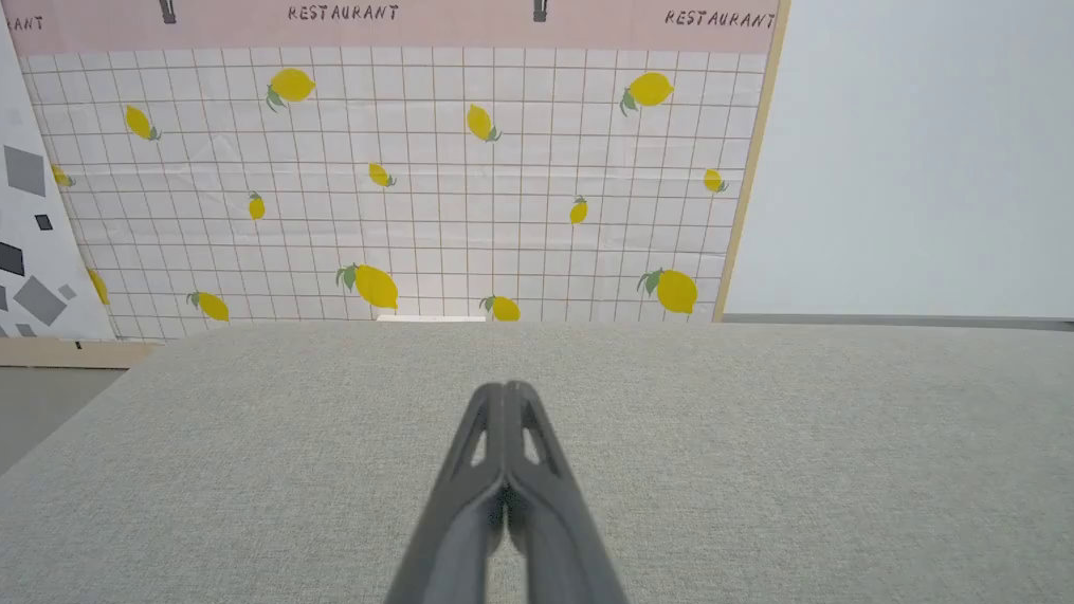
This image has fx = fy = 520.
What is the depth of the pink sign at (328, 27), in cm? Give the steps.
Actual size ≈ 123.6 cm
Edge pixels: (10, 27), (772, 27)
Size in pixels = 772 - 10 = 762 px
Depth = focal length × actual size / size in pixels = 520 × 123.6 / 762 = 84.3 cm
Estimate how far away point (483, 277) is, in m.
1.009
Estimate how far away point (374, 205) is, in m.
0.948
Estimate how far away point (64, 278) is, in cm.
103.5
